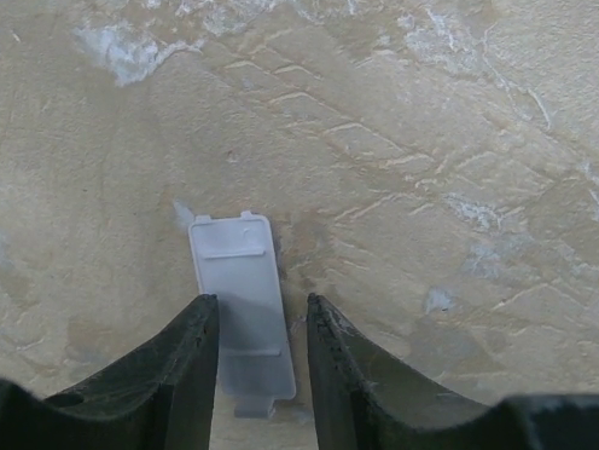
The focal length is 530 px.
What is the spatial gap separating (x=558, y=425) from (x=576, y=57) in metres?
0.13

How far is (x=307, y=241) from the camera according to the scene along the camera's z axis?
0.15 meters

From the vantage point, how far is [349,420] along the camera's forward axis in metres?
0.07

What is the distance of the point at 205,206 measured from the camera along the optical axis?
0.15 meters

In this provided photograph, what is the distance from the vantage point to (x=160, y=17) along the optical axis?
134 mm

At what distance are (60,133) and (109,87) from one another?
0.02 meters

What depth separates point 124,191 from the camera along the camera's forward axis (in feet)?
0.48

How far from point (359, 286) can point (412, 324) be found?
0.02m

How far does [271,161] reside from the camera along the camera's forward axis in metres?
0.14

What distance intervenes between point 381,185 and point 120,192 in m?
0.07

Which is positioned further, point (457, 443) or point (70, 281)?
point (70, 281)

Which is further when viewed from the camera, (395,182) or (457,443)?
(395,182)

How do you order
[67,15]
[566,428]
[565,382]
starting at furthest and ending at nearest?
[565,382] > [67,15] > [566,428]

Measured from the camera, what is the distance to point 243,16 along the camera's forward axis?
0.439 feet

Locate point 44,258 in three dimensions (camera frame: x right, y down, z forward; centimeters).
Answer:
(-7.6, 1.0, 15.1)

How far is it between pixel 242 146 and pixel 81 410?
88 millimetres

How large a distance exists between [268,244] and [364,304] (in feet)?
0.11

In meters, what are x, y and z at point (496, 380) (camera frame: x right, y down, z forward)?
(0.058, 0.046, 0.158)

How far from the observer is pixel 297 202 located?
5.73 inches

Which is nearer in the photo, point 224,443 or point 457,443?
point 457,443

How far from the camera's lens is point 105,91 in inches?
5.47

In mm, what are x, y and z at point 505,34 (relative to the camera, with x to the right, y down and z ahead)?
(52, -48, 134)

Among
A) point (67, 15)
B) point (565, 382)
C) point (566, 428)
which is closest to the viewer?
point (566, 428)
